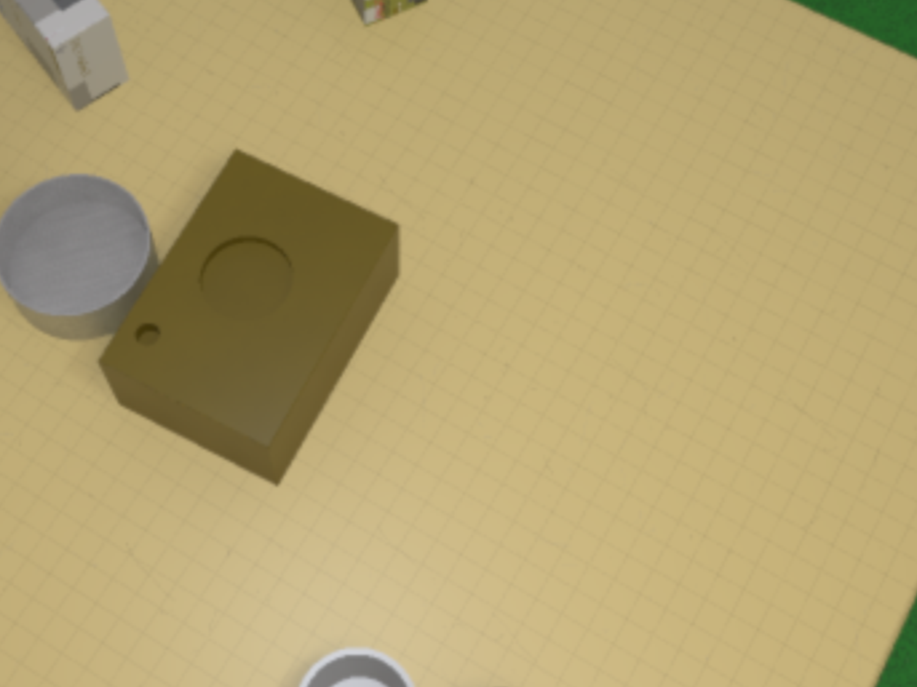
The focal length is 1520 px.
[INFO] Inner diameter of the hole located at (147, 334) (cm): 1.1
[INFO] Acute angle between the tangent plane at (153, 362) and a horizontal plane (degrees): 0
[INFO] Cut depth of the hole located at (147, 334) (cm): 1.0
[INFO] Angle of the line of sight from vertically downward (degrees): 22
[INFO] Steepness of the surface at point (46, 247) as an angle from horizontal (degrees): 0
